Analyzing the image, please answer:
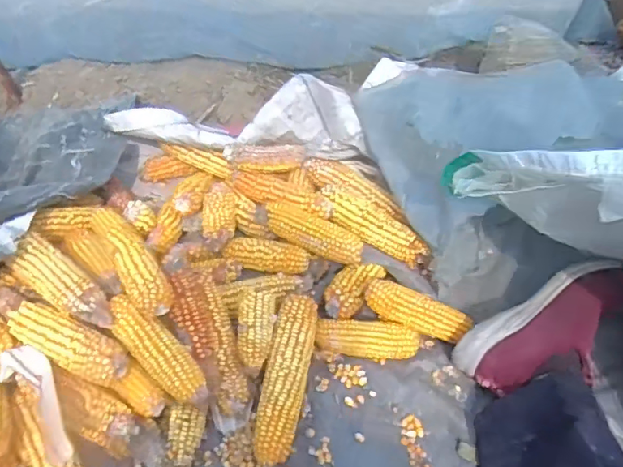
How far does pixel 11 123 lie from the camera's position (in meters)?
0.834

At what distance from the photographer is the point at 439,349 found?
71.3 cm

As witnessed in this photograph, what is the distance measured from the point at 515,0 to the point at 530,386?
3.367 ft

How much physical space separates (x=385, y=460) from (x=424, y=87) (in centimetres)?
47.1

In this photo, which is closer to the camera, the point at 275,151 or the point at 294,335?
the point at 294,335

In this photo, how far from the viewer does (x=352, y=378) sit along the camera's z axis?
679 millimetres

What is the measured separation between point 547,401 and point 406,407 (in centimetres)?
16.4

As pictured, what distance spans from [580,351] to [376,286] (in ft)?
0.837

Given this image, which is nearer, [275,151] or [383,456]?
[383,456]

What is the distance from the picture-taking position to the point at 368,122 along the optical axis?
744 mm

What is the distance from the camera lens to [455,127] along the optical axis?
684mm

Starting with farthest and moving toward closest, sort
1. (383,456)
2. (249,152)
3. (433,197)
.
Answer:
1. (249,152)
2. (433,197)
3. (383,456)

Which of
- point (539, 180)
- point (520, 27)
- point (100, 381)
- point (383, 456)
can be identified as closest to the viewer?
point (539, 180)

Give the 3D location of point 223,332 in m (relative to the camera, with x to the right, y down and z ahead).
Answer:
(-0.110, 0.124, 0.659)

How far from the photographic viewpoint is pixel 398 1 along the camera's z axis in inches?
52.81

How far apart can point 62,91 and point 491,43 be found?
77.6 centimetres

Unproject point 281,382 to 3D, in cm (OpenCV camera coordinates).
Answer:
(-3.6, 17.5, 62.1)

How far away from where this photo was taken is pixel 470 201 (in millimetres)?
644

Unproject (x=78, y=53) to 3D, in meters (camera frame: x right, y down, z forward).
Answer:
(-0.470, -0.364, 1.066)

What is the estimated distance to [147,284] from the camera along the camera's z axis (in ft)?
1.937

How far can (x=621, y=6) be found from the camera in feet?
3.306

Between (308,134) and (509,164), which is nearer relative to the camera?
(509,164)

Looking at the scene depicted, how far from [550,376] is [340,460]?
0.259 meters
